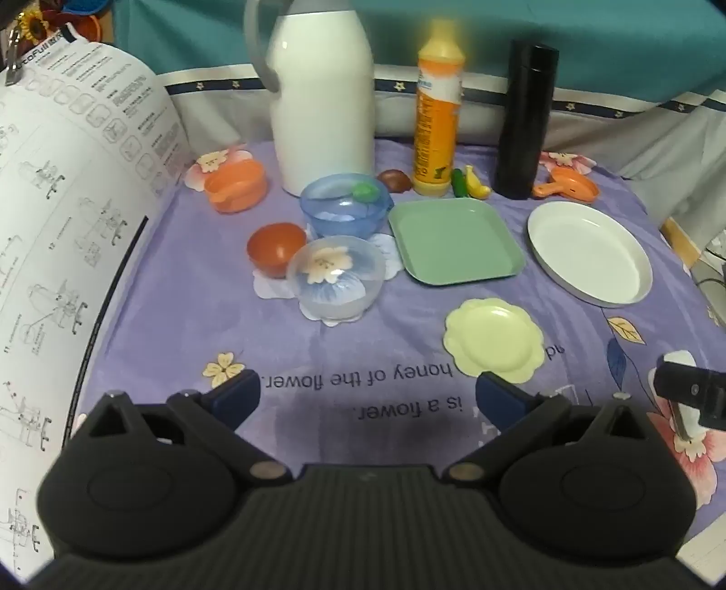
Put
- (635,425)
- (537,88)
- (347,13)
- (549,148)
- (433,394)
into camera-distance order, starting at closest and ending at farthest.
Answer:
(635,425) < (433,394) < (347,13) < (537,88) < (549,148)

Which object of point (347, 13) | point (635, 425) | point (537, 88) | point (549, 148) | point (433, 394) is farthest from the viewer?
point (549, 148)

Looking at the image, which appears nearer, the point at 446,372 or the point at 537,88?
the point at 446,372

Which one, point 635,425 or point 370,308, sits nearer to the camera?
point 635,425

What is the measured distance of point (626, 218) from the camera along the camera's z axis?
0.425 metres

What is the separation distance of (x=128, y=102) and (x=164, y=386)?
0.439m

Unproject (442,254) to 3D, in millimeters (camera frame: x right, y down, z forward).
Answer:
(85, -41, 370)

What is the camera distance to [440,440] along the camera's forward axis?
0.235m

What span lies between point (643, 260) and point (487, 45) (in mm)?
360

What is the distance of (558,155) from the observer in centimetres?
50.0

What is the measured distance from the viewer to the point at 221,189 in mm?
466

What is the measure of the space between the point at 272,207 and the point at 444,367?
31.2cm

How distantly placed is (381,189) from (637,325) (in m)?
0.346

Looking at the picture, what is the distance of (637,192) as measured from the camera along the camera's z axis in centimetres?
50.1

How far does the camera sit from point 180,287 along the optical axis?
345mm

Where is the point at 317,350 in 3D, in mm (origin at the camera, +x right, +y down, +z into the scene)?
(-43, 52, 293)

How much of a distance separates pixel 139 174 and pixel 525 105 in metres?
0.554

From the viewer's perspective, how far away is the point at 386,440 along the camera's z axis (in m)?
0.238

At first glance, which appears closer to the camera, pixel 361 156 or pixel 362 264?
pixel 362 264

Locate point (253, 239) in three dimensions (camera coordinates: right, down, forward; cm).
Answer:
(-12.1, -5.6, 34.8)

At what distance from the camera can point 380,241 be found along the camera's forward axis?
38.6cm

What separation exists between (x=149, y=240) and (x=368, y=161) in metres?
0.325

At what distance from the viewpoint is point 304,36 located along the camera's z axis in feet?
0.966
